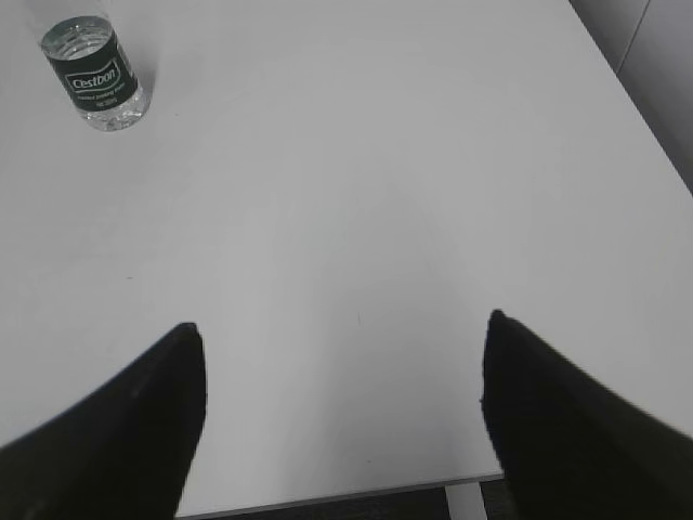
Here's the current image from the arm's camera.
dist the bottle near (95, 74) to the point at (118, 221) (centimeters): 13
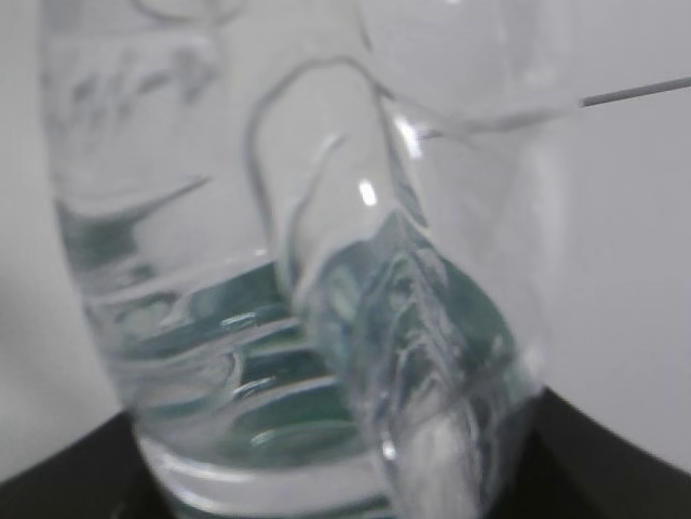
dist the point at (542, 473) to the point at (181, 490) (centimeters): 5
